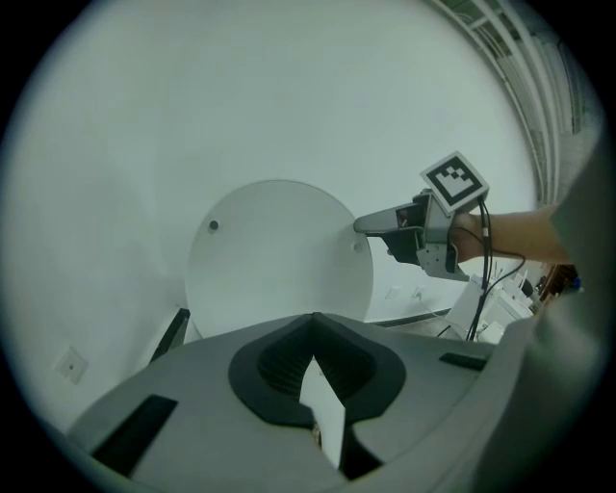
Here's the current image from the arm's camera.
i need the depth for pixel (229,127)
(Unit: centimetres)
That's 35.3cm.
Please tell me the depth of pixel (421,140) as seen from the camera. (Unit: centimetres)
It's 42.0cm away.
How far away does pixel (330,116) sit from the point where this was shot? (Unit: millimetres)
Around 374mm.
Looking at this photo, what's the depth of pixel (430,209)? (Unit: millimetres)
Estimated at 137mm.
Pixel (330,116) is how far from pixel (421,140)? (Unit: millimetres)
I get 386mm.
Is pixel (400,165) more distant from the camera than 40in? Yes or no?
no
